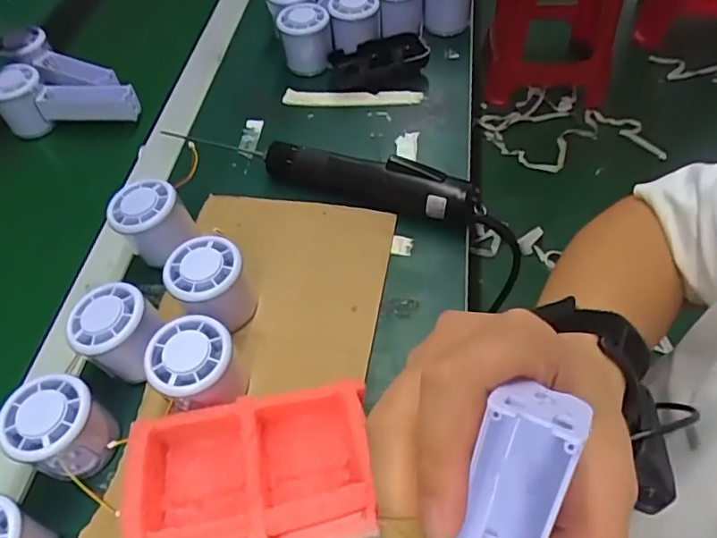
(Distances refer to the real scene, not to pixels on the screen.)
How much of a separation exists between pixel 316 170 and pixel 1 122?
0.34m

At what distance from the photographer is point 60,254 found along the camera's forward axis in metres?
0.71

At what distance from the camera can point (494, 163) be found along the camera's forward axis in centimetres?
147.3

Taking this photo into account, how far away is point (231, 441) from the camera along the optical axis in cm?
36.7

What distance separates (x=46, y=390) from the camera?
0.36 m

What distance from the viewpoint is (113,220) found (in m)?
0.44

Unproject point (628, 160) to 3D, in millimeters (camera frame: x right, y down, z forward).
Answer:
(737, -296, 1514)

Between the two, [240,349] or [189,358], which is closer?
[189,358]

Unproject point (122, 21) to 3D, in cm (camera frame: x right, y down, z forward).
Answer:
(-35.0, -36.6, 82.3)

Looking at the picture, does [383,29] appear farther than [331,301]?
Yes

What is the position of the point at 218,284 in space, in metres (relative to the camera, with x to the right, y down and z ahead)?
(-0.099, 0.011, 0.393)

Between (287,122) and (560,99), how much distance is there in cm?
129.9

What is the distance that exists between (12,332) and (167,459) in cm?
49.9

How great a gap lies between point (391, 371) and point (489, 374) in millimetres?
267

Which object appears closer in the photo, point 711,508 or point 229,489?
point 711,508

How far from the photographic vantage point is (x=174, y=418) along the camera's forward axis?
35.1 cm

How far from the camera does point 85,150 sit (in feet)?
2.02

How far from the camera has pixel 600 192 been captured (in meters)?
1.52

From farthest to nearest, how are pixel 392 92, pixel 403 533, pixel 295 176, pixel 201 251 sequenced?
1. pixel 392 92
2. pixel 295 176
3. pixel 201 251
4. pixel 403 533

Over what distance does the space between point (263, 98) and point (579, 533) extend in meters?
0.54

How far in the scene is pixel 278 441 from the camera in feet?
1.21

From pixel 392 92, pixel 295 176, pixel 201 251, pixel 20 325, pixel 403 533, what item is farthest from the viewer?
pixel 20 325

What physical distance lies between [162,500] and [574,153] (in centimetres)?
146.1
